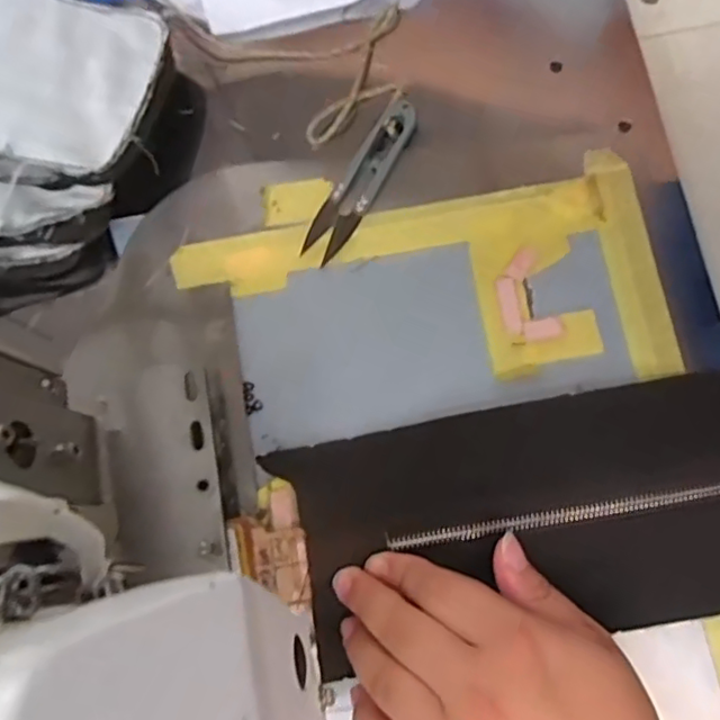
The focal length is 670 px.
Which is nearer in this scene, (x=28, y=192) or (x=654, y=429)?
(x=654, y=429)

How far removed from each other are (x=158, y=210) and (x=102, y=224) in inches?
1.28

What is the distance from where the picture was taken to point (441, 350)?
352mm

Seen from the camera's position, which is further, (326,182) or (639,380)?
(326,182)

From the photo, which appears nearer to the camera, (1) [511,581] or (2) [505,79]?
(1) [511,581]

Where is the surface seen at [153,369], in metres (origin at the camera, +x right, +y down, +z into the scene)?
(-0.106, 0.006, 0.368)

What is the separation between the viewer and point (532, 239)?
0.360m

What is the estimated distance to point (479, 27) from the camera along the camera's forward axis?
0.478 metres

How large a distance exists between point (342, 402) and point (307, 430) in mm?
23

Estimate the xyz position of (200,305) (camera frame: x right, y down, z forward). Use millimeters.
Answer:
(-83, -29, 377)

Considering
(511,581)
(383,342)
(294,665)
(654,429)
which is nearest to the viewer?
(294,665)

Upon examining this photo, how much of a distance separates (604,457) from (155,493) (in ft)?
0.725

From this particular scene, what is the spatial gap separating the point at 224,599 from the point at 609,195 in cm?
30.3

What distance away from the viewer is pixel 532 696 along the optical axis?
0.249 meters

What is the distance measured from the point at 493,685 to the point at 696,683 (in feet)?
0.382

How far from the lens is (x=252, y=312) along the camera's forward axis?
0.373 metres

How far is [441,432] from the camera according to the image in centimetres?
33.6

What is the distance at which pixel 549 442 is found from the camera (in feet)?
1.065

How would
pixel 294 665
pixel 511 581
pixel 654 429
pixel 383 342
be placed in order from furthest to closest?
1. pixel 383 342
2. pixel 654 429
3. pixel 511 581
4. pixel 294 665

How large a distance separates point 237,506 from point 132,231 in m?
0.169

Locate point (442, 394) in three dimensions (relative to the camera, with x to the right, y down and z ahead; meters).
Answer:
(0.044, 0.018, 0.343)

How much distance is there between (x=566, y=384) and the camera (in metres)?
0.335

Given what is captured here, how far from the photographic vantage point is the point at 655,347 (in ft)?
1.096
